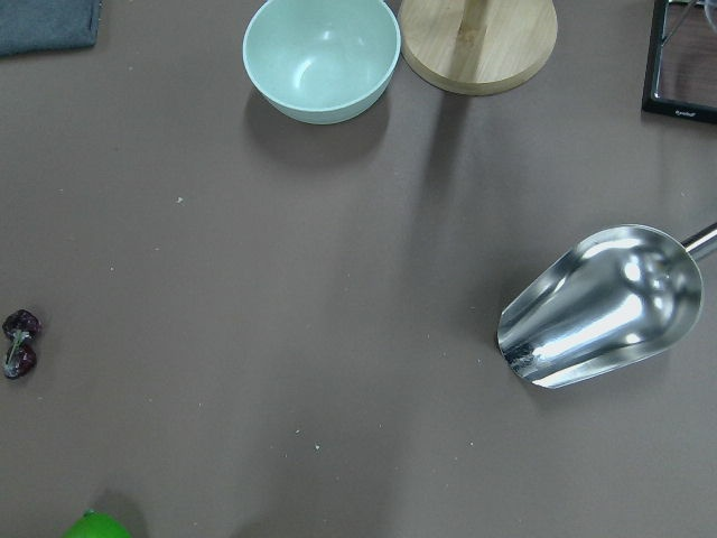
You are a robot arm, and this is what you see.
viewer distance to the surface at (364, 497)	0.39 metres
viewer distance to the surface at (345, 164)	0.47 metres
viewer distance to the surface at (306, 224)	0.46 metres
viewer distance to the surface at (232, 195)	0.47 metres
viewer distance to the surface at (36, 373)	0.43 metres
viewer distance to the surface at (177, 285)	0.45 metres
